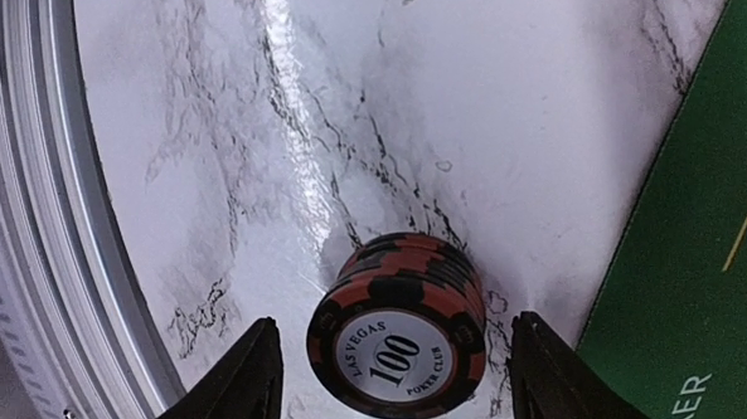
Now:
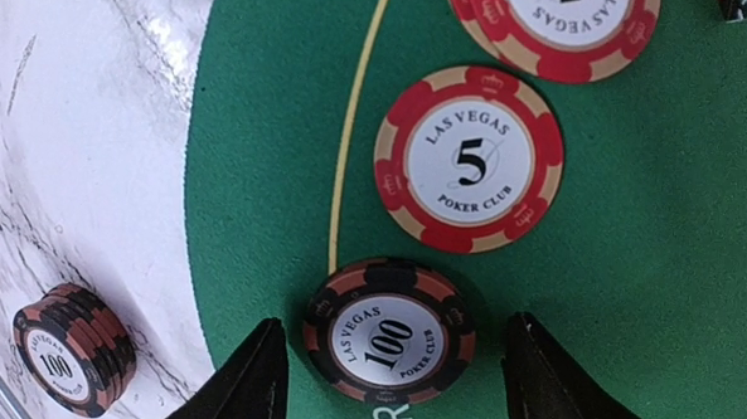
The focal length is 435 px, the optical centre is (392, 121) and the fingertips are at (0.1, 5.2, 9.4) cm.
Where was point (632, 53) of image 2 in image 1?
out of view
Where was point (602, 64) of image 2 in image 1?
out of view
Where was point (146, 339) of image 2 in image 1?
[507, 307]
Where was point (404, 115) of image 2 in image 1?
out of view
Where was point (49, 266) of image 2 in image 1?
[392, 207]
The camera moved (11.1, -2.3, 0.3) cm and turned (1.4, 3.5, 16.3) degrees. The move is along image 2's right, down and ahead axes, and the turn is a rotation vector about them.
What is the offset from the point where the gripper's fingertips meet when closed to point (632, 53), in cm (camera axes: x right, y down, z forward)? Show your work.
Match in image 1: out of view, so can't triangulate
Estimated depth ≈ 7.4 cm
Right of the camera ≈ 4.6 cm
Down from the camera ≈ -1.3 cm
From the fingertips = (right, down, depth) - fingertips = (4.6, -1.3, 7.4) - (0.1, 5.2, 9.4) = (4.5, -6.5, -2.0) cm
Would closing now pinch that exact spot? no
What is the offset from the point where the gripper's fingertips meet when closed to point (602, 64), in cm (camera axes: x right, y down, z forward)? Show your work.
Match in image 1: out of view, so can't triangulate
Estimated depth ≈ 7.4 cm
Right of the camera ≈ 3.9 cm
Down from the camera ≈ -1.1 cm
From the fingertips = (right, down, depth) - fingertips = (3.9, -1.1, 7.4) - (0.1, 5.2, 9.4) = (3.8, -6.3, -2.0) cm
Would closing now pinch that exact spot? no
